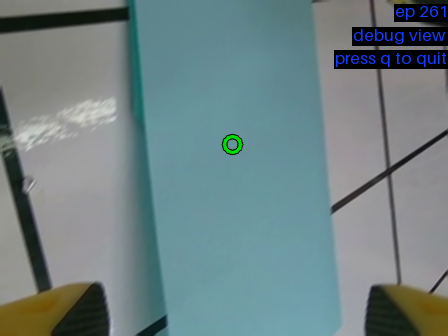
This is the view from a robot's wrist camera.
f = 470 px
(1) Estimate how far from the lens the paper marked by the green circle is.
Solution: 0.170 m
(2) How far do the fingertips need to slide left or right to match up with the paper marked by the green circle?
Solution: Left 0.001 m
